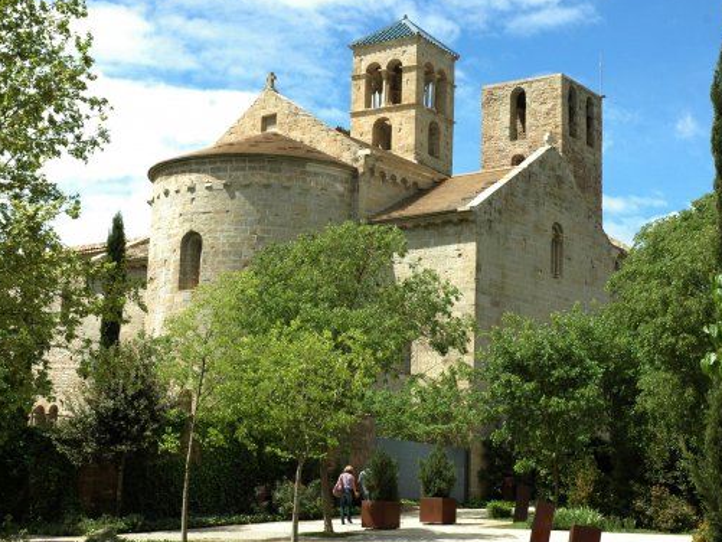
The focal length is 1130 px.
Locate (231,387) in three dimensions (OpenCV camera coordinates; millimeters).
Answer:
(-2582, 2309, 22491)

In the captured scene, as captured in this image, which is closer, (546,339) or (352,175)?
(546,339)

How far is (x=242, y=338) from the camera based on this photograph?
24326mm

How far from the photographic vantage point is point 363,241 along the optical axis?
30246 mm

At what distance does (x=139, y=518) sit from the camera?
25.0 metres

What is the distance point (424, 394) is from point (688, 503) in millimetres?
8299

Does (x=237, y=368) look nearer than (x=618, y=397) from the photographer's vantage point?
Yes

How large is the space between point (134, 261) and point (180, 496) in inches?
634

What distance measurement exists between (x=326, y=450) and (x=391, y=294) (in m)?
6.25

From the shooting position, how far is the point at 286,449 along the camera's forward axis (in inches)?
905

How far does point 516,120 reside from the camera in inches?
2111

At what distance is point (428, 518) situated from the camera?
26.3 meters

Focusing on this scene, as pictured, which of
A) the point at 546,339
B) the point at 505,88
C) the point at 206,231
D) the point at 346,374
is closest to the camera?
the point at 346,374

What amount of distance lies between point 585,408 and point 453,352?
8322 mm

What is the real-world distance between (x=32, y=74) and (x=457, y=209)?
1877 centimetres

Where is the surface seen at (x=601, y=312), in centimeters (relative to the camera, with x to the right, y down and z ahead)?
(696, 119, 3247)

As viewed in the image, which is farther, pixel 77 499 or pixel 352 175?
pixel 352 175

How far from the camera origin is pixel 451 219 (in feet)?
115

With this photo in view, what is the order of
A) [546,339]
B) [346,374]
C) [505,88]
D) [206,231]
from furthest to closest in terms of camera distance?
[505,88], [206,231], [546,339], [346,374]

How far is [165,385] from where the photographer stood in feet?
85.9

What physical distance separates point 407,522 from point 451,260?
10.0 metres

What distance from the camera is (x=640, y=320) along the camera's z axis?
27143mm

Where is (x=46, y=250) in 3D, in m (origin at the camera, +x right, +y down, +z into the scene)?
(-4.86, -0.32, 17.52)
